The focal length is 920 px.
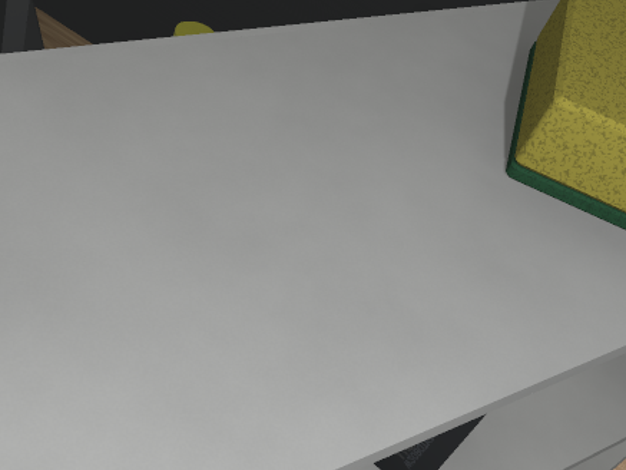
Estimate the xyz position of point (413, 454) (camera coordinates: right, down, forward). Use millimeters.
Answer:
(42, 92, 383)

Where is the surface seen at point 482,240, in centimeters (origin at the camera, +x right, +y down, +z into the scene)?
(5.7, 0.2, 31.3)

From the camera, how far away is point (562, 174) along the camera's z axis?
0.34m

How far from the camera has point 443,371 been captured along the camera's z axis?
0.27 metres

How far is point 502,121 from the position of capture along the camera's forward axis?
14.49 inches

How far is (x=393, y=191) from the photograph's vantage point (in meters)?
0.32

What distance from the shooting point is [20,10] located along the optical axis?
0.34m

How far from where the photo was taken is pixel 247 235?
27.7cm

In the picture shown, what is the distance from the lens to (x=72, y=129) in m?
0.28

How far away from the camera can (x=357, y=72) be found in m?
0.36
